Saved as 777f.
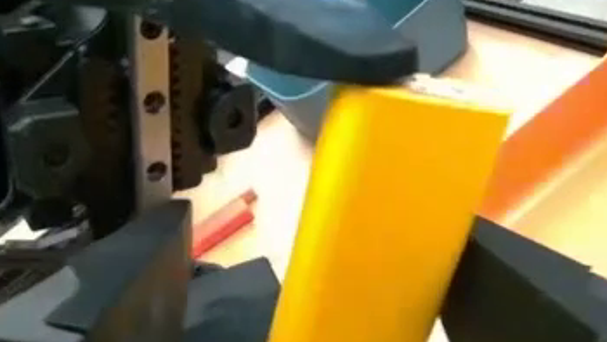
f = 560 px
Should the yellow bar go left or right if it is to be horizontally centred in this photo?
Left.

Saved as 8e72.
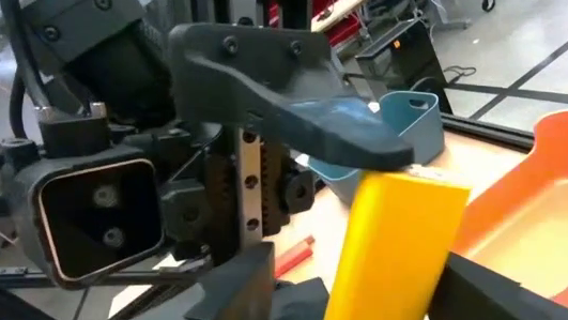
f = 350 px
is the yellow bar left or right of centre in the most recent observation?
Right.

